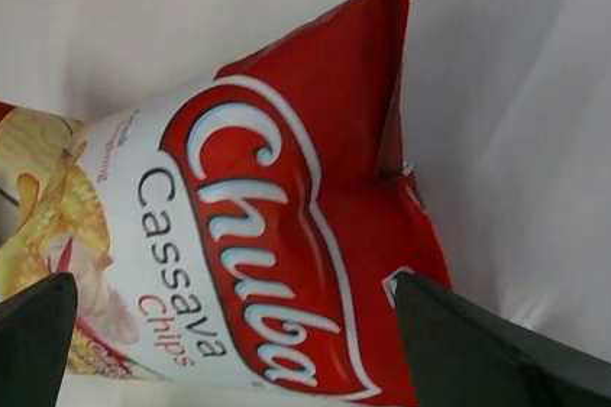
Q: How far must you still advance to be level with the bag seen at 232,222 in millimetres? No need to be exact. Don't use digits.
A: forty-two millimetres
